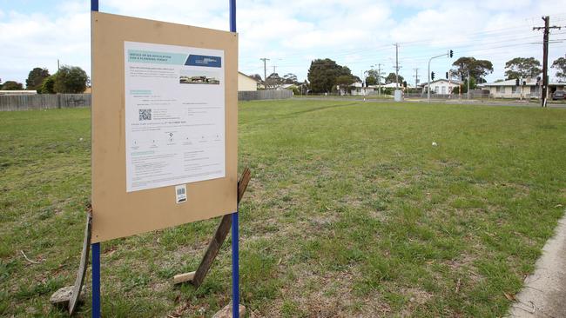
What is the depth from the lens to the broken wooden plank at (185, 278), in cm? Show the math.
Edges: (172, 279), (195, 275)
True size across the view ~ 18.7 cm
Size in pixels = sqrt((195 - 172)**2 + (279 - 275)**2) = 23 px
Focal length ~ 400 px
Depth = focal length * true size / size in pixels = 400 * 18.7 / 23 = 325.2 cm
